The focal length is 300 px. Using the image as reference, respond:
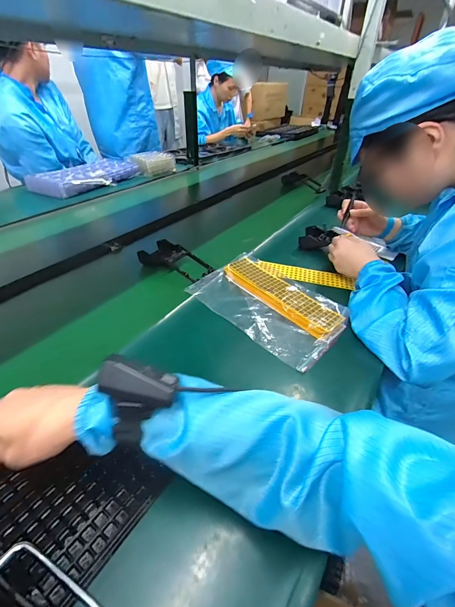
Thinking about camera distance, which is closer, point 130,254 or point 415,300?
point 415,300

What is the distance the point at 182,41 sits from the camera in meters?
1.224

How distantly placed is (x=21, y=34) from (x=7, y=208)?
2.760 feet

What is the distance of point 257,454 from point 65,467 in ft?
0.735

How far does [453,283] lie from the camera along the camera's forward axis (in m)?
0.442

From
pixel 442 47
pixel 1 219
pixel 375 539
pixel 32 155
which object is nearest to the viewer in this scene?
pixel 375 539

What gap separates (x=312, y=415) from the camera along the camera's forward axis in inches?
10.81

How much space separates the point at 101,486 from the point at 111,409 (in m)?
0.118

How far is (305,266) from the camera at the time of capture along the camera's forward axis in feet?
2.430

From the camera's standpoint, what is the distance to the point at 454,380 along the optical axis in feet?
1.909

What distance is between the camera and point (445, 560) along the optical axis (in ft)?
0.552

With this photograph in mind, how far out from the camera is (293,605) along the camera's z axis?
0.897 feet

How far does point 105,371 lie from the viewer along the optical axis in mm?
264

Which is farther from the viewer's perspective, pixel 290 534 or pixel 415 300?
pixel 415 300

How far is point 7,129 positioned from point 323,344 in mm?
1477

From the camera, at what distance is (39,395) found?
29.8 cm

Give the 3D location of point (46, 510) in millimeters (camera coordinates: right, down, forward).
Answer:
(-182, 208, 305)

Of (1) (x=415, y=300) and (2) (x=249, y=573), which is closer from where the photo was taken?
(2) (x=249, y=573)

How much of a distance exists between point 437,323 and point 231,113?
7.393 ft

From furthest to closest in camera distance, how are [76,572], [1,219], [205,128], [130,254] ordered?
[205,128] → [1,219] → [130,254] → [76,572]

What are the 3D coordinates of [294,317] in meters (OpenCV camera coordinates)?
(0.123, 0.026, 0.555)

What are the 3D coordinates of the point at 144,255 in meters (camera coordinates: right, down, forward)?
(-0.189, -0.110, 0.690)

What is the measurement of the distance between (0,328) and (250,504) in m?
0.587
